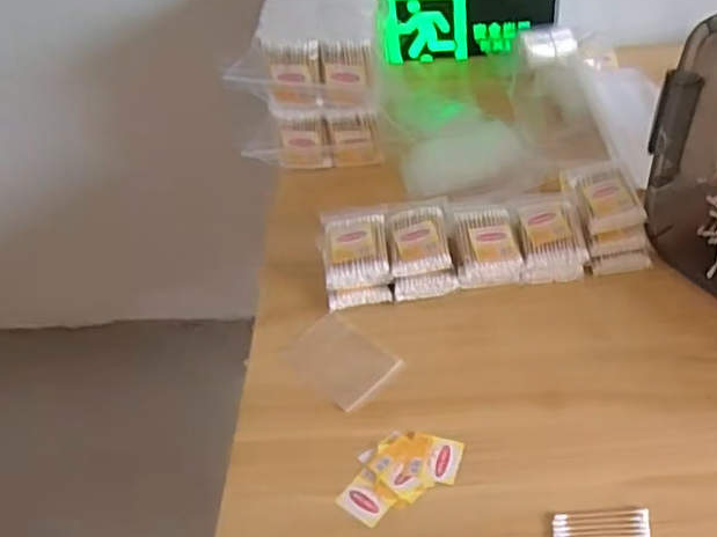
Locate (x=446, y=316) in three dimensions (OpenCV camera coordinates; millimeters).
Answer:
(83, 44, 681)

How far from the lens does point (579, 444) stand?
1.884 feet

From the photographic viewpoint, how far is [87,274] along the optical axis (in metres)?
1.961

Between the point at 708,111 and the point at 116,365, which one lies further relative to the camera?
the point at 116,365

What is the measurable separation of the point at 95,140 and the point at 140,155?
0.325 feet

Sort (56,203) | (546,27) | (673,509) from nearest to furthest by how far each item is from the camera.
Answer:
1. (673,509)
2. (546,27)
3. (56,203)

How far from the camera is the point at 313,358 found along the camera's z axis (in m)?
0.684

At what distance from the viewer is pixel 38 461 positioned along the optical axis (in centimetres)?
137.6

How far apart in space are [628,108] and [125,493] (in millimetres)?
1146

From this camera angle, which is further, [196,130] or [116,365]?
[196,130]

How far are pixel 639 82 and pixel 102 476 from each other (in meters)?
1.156

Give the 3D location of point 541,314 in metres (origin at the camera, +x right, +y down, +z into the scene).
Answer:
(0.168, 0.042, 0.660)

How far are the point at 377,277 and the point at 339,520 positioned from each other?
220mm

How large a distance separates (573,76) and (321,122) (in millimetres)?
290

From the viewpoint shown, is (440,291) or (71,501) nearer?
(440,291)

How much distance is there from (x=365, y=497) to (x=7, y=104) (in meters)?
1.609

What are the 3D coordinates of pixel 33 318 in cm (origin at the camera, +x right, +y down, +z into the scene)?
(-75.6, 12.3, 194.0)

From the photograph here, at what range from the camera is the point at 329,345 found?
69.0 centimetres

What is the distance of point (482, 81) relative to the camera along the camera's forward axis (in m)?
1.005

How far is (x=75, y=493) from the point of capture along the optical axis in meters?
1.413

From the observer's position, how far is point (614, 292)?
0.669 meters

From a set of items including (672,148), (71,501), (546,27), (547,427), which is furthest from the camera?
(71,501)

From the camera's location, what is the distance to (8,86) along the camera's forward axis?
1.907 meters
